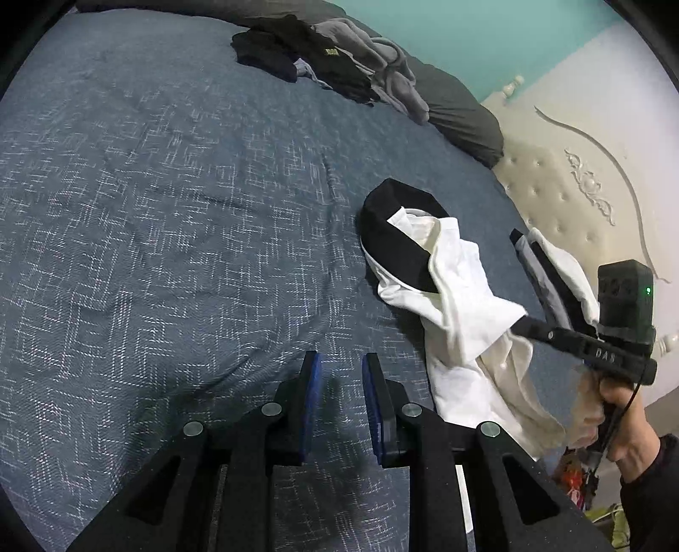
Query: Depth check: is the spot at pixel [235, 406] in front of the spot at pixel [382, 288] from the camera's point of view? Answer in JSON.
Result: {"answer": true}
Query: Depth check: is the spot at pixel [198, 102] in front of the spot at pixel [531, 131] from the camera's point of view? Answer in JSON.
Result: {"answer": true}
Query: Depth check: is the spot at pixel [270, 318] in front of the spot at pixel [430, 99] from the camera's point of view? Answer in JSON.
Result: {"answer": true}
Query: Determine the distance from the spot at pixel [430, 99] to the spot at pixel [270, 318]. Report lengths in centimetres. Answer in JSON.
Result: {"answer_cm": 96.0}
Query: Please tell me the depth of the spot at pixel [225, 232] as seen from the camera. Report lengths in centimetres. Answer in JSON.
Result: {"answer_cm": 15.8}
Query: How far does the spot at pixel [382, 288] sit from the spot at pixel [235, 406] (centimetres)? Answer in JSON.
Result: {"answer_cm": 14.7}
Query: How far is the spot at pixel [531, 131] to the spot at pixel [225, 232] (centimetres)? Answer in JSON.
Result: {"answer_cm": 138.3}
